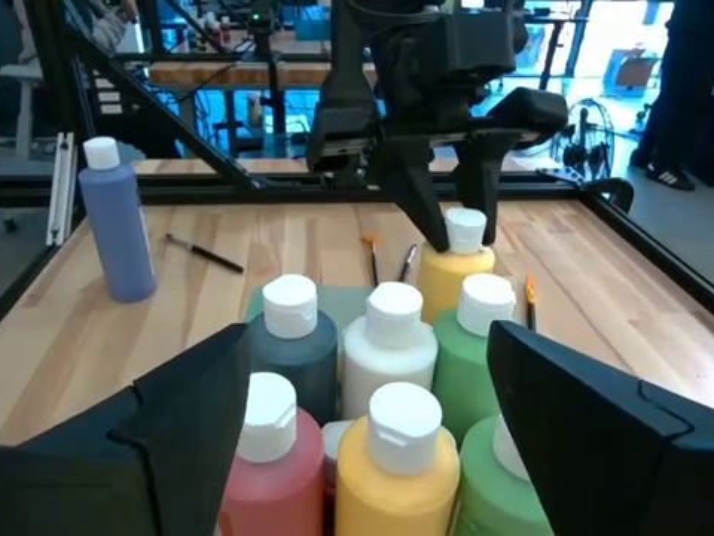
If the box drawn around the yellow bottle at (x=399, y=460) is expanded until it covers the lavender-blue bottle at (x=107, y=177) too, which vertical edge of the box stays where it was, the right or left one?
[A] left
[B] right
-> [B] right
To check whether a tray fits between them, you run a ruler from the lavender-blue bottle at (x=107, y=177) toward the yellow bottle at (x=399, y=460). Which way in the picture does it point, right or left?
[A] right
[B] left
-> [A] right
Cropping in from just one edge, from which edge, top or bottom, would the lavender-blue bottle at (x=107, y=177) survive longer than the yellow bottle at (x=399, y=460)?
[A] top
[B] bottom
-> [B] bottom
